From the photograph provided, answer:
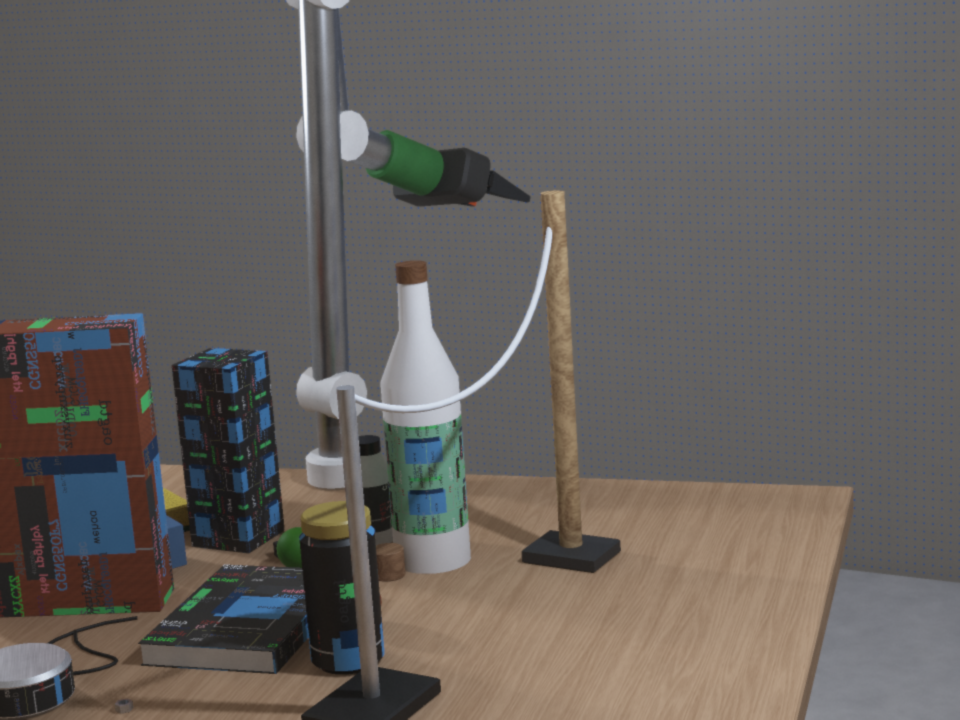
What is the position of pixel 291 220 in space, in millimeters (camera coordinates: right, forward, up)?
(-480, 4386, 356)

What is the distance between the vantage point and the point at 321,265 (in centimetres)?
189.9

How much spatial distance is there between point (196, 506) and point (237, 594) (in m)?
0.201

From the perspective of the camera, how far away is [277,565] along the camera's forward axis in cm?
172.8

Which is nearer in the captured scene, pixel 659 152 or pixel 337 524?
pixel 337 524

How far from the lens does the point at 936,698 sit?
10.761ft

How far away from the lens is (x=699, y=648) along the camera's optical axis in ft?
4.832

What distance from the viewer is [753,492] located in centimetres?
184.9

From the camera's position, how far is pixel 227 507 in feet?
5.780

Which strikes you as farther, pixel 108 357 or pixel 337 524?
pixel 108 357

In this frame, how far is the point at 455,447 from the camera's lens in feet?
5.460

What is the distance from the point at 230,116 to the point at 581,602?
3.019 meters

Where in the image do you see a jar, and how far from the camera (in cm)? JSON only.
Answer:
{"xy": [335, 588], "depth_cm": 144.1}

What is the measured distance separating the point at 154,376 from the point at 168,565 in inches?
122.83

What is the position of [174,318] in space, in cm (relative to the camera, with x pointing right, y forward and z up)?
(-82.4, 464.0, 11.2)

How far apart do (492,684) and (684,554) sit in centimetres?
32.9

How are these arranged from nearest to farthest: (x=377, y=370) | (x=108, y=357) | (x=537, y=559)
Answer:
1. (x=108, y=357)
2. (x=537, y=559)
3. (x=377, y=370)

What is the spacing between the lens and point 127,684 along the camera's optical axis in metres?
1.475
